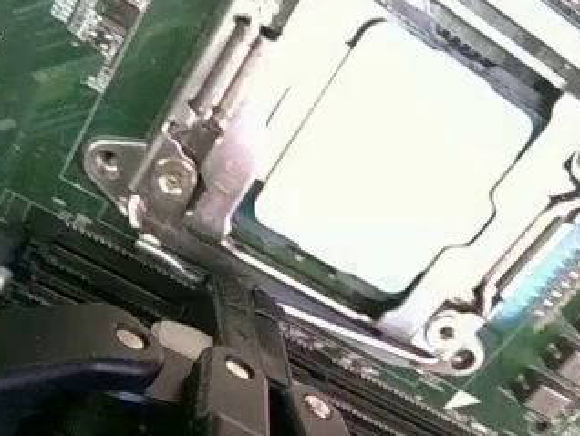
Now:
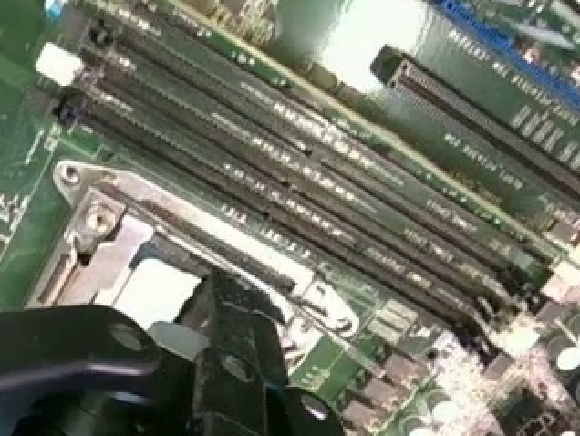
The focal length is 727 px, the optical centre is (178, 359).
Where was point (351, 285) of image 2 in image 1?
out of view
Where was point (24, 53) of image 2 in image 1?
out of view
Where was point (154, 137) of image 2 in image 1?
out of view
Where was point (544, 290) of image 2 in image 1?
out of view
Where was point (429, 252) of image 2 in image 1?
out of view
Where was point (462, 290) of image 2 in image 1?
out of view
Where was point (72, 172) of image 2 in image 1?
out of view
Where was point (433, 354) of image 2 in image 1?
out of view
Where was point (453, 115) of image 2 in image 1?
out of view
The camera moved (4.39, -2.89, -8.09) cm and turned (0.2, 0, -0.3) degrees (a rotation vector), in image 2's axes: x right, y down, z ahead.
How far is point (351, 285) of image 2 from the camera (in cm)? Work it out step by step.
Same point in image 1: out of view, so can't triangulate
Depth by eye ~ 21.8 cm
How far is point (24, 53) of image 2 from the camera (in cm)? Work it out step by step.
Same point in image 1: out of view, so can't triangulate
Depth by eye ~ 18.3 cm
